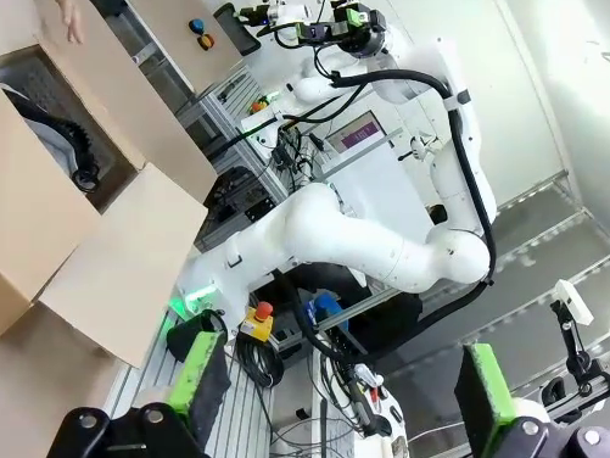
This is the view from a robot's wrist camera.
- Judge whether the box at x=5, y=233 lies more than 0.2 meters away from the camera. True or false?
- True
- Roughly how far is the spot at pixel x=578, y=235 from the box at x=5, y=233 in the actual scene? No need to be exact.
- 3.5 meters
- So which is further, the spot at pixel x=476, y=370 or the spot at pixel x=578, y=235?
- The spot at pixel x=578, y=235
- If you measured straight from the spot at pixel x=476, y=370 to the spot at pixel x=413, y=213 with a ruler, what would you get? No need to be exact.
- 1.9 meters
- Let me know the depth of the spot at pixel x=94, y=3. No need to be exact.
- 2.5 meters
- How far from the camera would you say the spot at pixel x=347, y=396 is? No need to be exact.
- 1.2 meters
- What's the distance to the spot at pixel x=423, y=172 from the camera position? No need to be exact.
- 3.1 meters
